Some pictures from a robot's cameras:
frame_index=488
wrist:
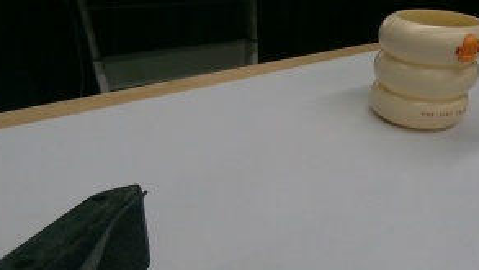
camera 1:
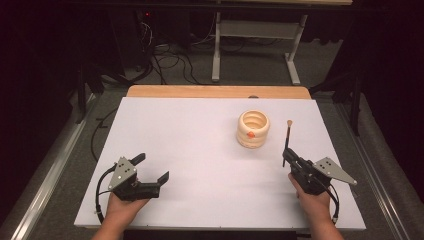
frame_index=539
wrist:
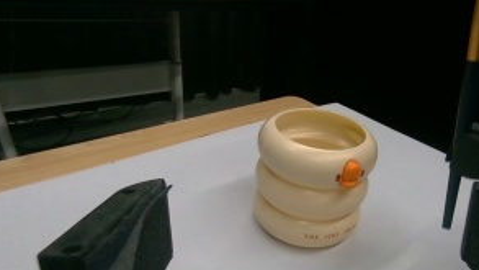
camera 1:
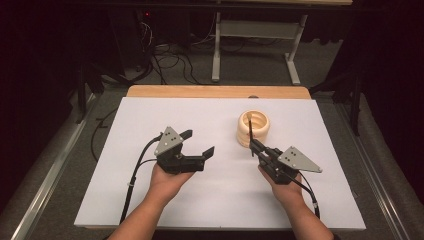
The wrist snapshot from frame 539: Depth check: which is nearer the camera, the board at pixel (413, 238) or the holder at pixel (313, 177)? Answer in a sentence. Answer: Pretty sure it's the holder.
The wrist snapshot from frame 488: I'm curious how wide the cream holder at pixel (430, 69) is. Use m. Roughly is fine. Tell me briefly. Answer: Just about 0.10 meters.
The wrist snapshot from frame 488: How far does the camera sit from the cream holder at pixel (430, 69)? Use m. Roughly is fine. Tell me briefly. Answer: Close to 0.32 meters.
